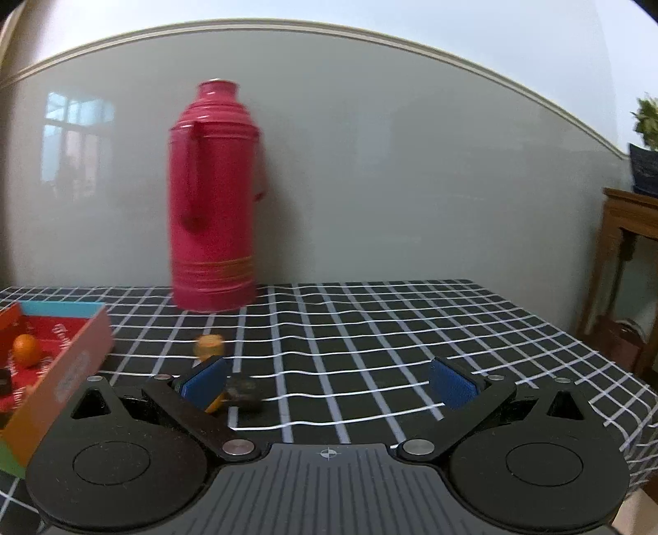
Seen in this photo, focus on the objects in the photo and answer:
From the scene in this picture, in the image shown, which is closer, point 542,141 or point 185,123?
point 185,123

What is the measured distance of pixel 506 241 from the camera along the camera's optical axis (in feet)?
2.290

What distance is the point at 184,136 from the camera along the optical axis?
13.21 inches

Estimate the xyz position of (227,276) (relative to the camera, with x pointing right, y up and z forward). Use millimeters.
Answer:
(-150, 13, 442)

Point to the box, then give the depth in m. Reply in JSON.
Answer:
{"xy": [70, 362], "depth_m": 0.202}

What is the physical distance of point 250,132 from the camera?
403 mm

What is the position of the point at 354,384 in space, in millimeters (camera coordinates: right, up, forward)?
(27, -101, 302)

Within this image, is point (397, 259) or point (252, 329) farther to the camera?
point (397, 259)

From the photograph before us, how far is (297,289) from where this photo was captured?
559 millimetres

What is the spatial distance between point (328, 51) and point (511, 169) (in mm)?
523

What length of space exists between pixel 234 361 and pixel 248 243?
20.7 cm

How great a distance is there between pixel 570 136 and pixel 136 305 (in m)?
1.220

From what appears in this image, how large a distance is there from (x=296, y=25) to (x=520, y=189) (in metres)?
0.666

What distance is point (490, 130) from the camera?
0.603m

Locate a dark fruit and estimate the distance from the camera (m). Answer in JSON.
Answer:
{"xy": [246, 393], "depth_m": 0.245}

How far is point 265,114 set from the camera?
0.504 m

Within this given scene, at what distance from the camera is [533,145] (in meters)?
0.639

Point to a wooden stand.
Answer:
(629, 247)

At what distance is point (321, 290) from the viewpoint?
0.566 meters

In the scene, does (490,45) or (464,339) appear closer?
(464,339)
